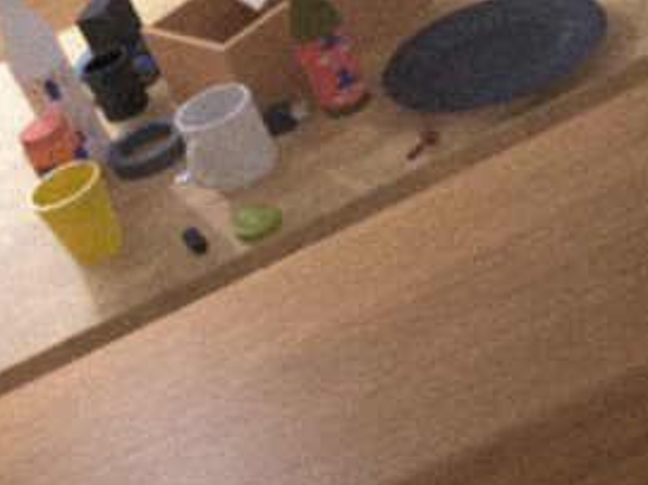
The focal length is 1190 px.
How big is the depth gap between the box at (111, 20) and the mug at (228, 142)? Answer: approx. 36 centimetres
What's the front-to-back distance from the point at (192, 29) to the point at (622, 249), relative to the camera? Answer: approx. 47 centimetres
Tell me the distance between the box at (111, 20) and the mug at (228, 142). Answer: approx. 47 centimetres
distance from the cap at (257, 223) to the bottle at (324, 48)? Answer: approx. 23 centimetres
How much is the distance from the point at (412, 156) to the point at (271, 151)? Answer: approx. 19 centimetres
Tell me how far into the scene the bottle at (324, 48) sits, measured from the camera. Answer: approx. 137 centimetres
